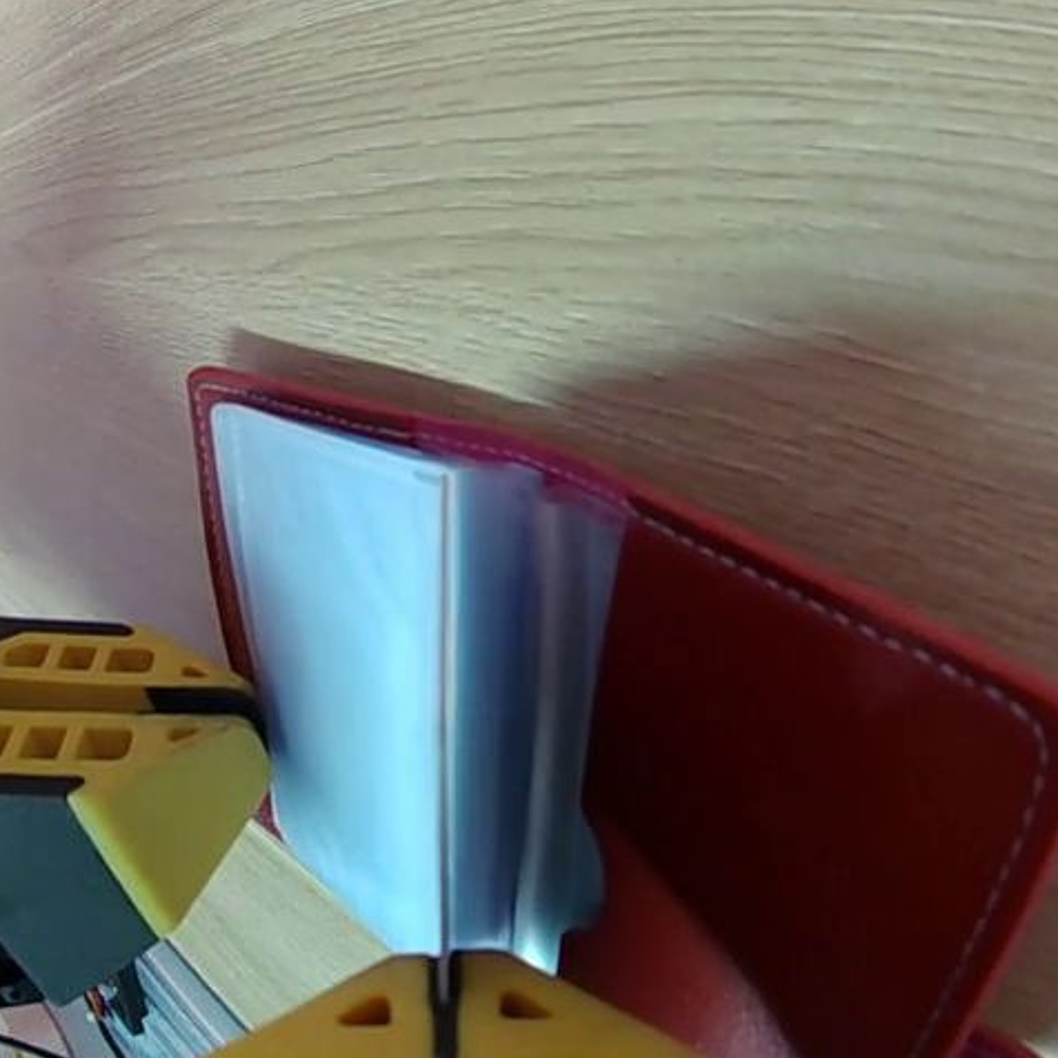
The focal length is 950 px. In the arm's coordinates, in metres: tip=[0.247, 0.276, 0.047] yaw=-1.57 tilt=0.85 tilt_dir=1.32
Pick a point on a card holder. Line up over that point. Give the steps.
Card holder: at (830, 785)
Where the gripper would land: (637, 878)
Gap right in the image ≈ 0.024 m
Gap up in the image ≈ 0.024 m
Image right, in the arm's axes = (cos(yaw), sin(yaw)) = (cos(-1.57), sin(-1.57)) = (0.001, -1.000)
Image up, in the arm's axes = (-sin(yaw), cos(yaw)) = (1.000, 0.001)
Move = gap right × image right + gap up × image up = 0.024 × (0.001, -1.000) + 0.024 × (1.000, 0.001) = (0.024, -0.024) m
New position = tip + move = (0.247, 0.276) + (0.024, -0.024) = (0.271, 0.252) m
Length of the move = √(0.024² + (-0.024)²) = 0.034 m
Lined up to begin with (within 0.02 m)? 0.034 ≥ 0.02, so no
